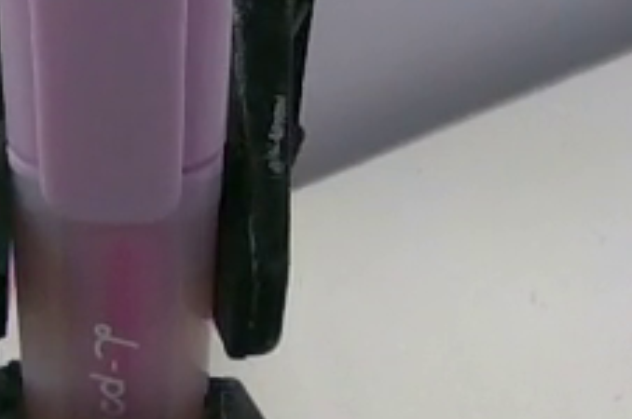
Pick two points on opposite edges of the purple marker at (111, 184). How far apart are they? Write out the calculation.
Physical size: about 2.2 cm
Edges: (15, 184), (219, 184)
Size in the image = 219 - 15 = 204 px
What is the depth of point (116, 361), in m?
0.128
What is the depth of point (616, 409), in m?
0.593
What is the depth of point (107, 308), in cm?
12.3
